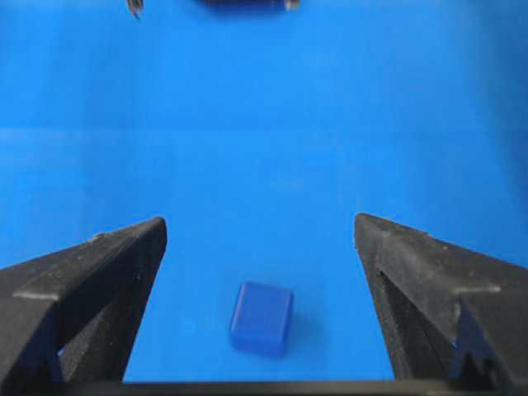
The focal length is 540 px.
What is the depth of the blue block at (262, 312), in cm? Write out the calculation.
Real size ≈ 4.9 cm
Endpoints: (255, 352), (268, 285)
Size in pixels = √((268 - 255)² + (352 - 285)²) = 68 px
Depth = focal length × real size / size in pixels = 540 × 4.9 / 68 = 38.9 cm
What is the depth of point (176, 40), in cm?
59.2
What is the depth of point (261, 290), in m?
0.388
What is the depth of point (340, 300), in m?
0.433
